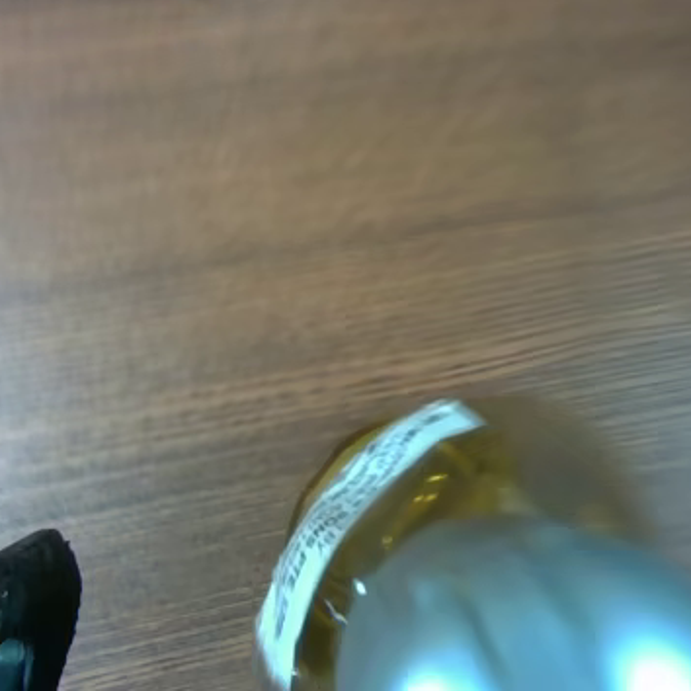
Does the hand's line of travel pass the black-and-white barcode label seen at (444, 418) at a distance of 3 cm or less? no
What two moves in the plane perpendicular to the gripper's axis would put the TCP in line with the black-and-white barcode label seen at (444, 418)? It's 1.2 cm right and 4.1 cm down.
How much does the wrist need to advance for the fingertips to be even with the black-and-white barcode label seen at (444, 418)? Around 10.4 cm to go.
